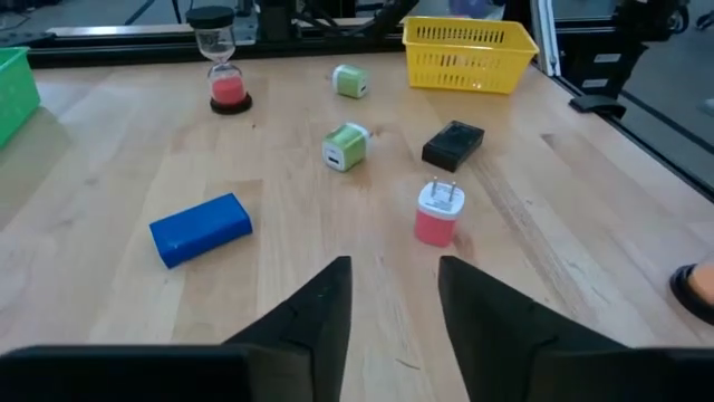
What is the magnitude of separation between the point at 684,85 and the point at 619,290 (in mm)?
2908

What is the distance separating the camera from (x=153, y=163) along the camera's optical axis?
330 millimetres

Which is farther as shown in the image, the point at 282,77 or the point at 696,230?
the point at 282,77

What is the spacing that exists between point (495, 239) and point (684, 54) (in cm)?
354.4

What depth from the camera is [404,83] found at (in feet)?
1.517

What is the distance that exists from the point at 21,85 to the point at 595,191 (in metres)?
0.570

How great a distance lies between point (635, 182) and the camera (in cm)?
31.8

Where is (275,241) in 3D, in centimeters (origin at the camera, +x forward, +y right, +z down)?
(26.3, -6.2, 2.7)

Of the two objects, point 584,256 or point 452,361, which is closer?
point 452,361

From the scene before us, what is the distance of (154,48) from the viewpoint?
0.494 metres

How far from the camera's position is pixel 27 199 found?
0.958 feet

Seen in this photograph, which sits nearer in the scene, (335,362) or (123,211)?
(335,362)

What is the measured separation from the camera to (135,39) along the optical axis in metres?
0.519

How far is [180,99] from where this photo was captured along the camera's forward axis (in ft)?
1.377

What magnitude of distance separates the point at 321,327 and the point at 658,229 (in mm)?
318

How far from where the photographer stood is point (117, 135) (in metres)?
0.364

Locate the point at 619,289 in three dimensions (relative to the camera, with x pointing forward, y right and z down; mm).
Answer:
(235, 171, 56)

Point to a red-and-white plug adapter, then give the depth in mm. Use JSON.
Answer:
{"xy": [437, 212], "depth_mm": 242}
